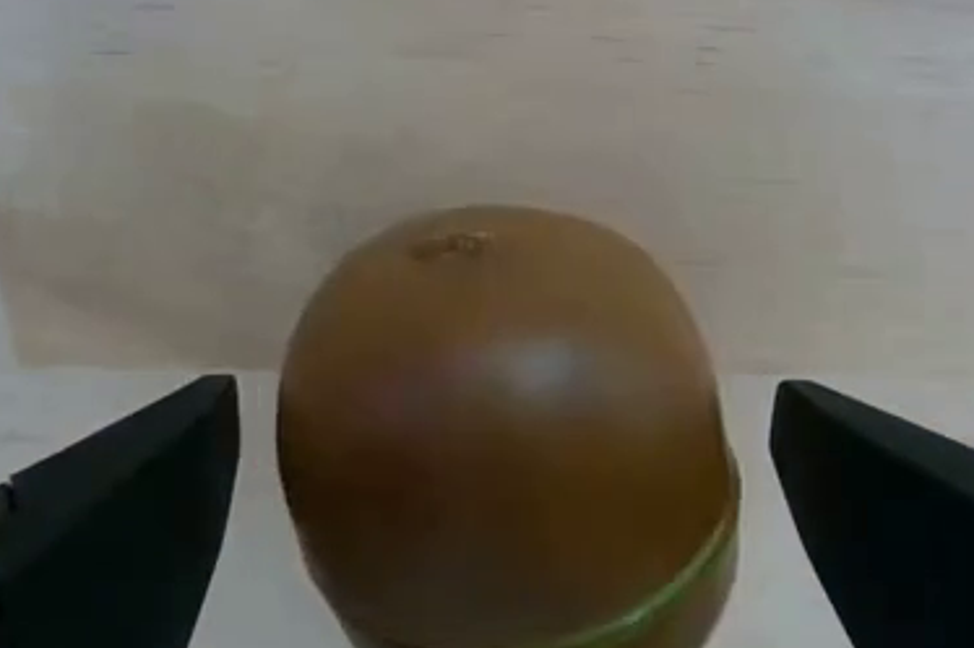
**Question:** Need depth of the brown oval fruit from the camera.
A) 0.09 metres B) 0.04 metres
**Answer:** A) 0.09 metres

